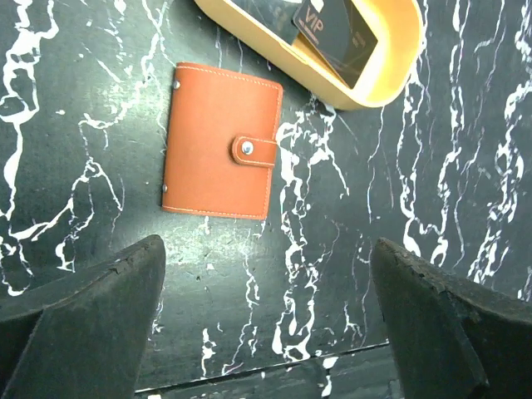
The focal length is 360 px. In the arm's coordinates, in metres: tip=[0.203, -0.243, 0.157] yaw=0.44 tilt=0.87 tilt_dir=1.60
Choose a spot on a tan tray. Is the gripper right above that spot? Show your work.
Tan tray: at (383, 20)
Going straight down, the gripper lands at: (198, 212)
Offset right in the image ≈ 0.165 m
Offset up in the image ≈ 0.161 m
Image right, in the arm's axes = (cos(yaw), sin(yaw)) = (cos(0.44), sin(0.44)) = (0.905, 0.426)
Image up, in the arm's axes = (-sin(yaw), cos(yaw)) = (-0.426, 0.905)
Move = offset right · image right + offset up · image up = 0.165 · (0.905, 0.426) + 0.161 · (-0.426, 0.905) = (0.081, 0.216) m
Target = tip + move = (0.203, -0.243) + (0.081, 0.216) = (0.284, -0.027) m
Distance to move = √(0.081² + 0.216²) = 0.231 m
Lined up (within 0.02 m)? 0.231 ≥ 0.02, so no
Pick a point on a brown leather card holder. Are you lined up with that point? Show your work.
Brown leather card holder: at (226, 103)
Going straight down, the gripper lands at: (198, 212)
Offset right in the image ≈ 0.021 m
Offset up in the image ≈ 0.077 m
Image right, in the arm's axes = (cos(yaw), sin(yaw)) = (cos(0.44), sin(0.44)) = (0.905, 0.426)
Image up, in the arm's axes = (-sin(yaw), cos(yaw)) = (-0.426, 0.905)
Move = offset right · image right + offset up · image up = 0.021 · (0.905, 0.426) + 0.077 · (-0.426, 0.905) = (-0.014, 0.079) m
Target = tip + move = (0.203, -0.243) + (-0.014, 0.079) = (0.189, -0.164) m
Distance to move = √((-0.014)² + 0.079²) = 0.080 m
Lined up (within 0.02 m)? 0.080 ≥ 0.02, so no
